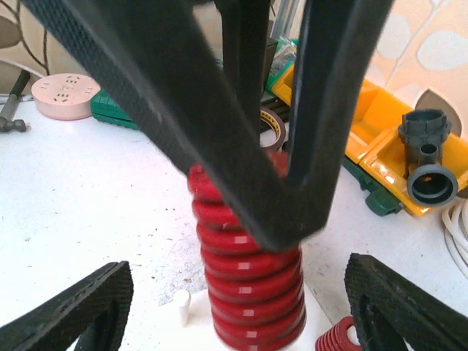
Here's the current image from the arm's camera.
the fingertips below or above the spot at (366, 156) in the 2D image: Below.
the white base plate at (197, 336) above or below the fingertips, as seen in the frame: Below.
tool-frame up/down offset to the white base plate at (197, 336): Down by 17 cm.
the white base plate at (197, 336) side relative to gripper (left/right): Left.
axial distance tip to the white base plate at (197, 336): 9 cm.
